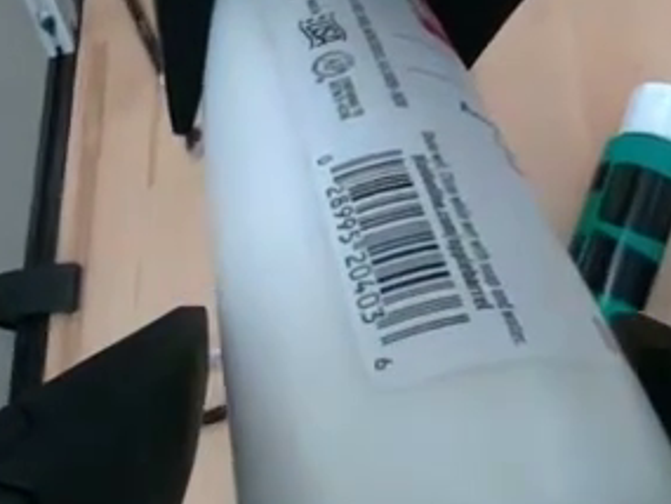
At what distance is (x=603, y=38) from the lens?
0.331 m

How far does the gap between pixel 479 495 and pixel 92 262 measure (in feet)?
1.180

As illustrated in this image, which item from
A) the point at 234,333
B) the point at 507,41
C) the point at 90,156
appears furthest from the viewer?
the point at 90,156

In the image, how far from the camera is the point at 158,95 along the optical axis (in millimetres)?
412

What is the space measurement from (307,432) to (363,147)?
37mm

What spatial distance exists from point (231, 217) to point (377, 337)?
33 mm

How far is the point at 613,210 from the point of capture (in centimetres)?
28.1

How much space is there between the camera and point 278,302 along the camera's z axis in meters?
0.086

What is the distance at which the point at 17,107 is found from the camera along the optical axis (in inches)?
19.19

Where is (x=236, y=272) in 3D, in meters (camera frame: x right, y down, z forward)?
(-0.012, 0.002, 0.095)

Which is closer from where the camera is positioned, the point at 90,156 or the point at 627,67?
the point at 627,67

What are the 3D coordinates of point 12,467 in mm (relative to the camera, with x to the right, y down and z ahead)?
(-26, 18, 63)

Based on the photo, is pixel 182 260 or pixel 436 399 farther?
pixel 182 260

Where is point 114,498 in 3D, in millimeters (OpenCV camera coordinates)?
(-21, 24, 75)

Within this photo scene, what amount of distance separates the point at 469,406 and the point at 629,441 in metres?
0.015

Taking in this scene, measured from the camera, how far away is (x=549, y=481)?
0.217 feet

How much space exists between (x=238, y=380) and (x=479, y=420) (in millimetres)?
29

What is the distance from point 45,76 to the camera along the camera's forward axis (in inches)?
17.61

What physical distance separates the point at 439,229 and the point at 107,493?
43 millimetres

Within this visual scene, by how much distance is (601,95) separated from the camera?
1.066ft

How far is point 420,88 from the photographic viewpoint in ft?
0.338

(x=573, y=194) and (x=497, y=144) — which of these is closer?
(x=497, y=144)

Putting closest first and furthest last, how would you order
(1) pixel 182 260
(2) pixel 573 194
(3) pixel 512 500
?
(3) pixel 512 500
(2) pixel 573 194
(1) pixel 182 260
